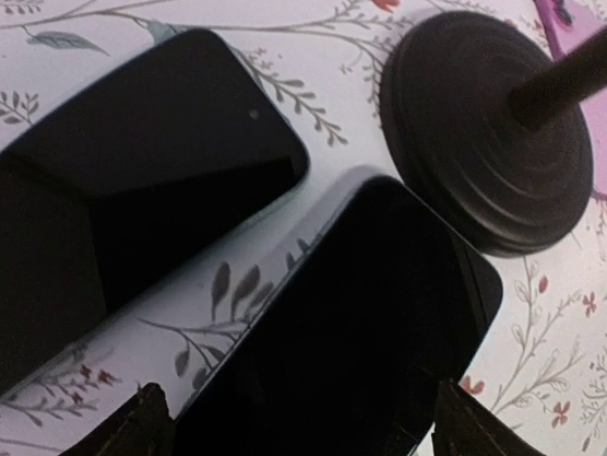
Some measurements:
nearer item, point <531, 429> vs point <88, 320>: Point <88, 320>.
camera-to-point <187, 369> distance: 107 mm.
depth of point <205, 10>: 128 mm.
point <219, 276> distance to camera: 114 mm.
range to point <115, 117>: 107 mm.
